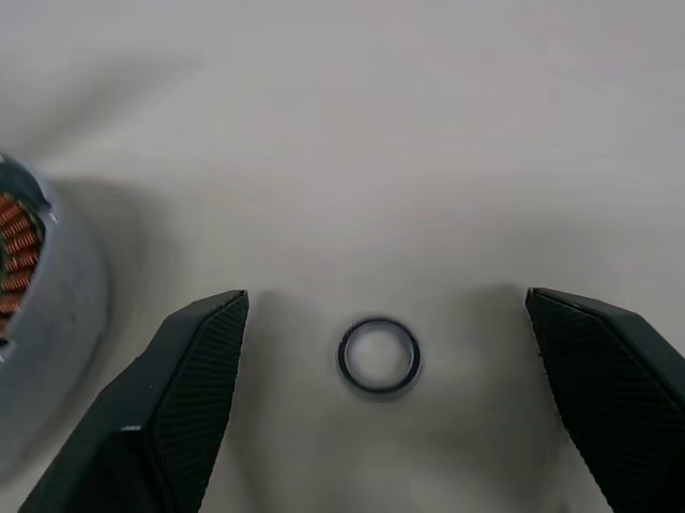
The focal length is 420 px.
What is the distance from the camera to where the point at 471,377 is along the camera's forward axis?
3.94 inches

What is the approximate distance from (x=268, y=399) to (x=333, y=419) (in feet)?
0.054

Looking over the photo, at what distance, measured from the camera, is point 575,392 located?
0.079 metres

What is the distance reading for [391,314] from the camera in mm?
110

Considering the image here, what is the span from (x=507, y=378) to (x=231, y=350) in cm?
6.4

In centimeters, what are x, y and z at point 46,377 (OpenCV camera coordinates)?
(-6.5, 2.7, 9.4)

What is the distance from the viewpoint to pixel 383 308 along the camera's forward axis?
11.2 centimetres

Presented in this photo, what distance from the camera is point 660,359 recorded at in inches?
2.48

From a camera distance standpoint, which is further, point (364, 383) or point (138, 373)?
point (364, 383)

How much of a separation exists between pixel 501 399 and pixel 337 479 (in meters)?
0.041

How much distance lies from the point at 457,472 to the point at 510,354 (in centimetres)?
3.0

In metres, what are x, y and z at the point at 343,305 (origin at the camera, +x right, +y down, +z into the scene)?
(0.001, 0.013, 0.113)

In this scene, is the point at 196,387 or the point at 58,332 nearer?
the point at 196,387

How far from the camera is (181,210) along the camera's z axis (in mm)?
134

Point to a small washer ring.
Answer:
(380,355)

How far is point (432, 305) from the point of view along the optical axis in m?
0.111

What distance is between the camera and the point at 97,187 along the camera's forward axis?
0.141 m
